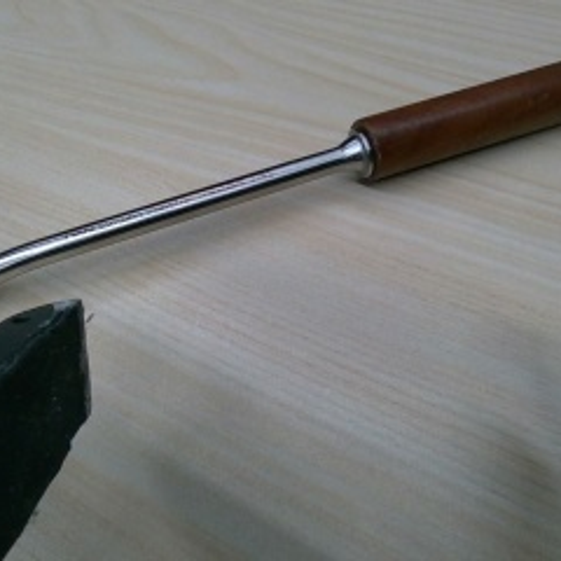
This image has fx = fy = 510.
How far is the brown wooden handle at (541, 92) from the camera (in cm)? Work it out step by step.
True span ≈ 1.6 cm
Endpoints: (535, 71), (551, 125)
Span in the image = √((551 - 535)² + (125 - 71)²) = 56 px
Depth = focal length × true span / span in the image = 510 × 1.6 / 56 = 14.6 cm
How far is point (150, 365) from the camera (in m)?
0.119
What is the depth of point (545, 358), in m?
0.115
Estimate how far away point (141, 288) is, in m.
0.131
